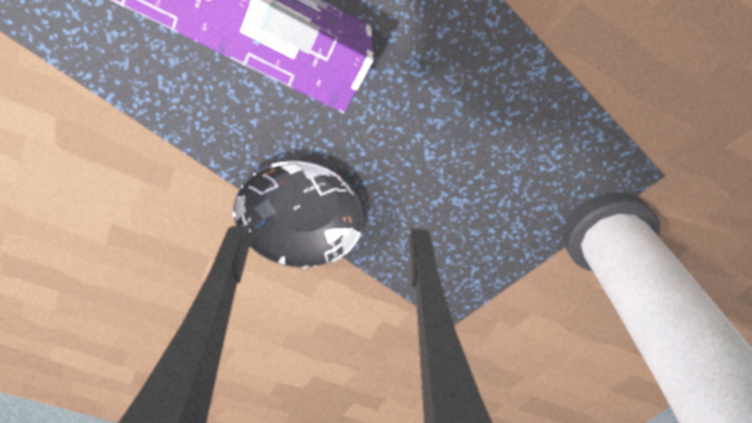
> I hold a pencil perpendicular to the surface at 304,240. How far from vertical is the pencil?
41°.
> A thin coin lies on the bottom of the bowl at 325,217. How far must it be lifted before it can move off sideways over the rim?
27 mm.
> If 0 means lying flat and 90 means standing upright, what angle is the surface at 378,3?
0°.
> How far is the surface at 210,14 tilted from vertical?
90°.
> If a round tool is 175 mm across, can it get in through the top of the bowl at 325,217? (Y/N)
N.
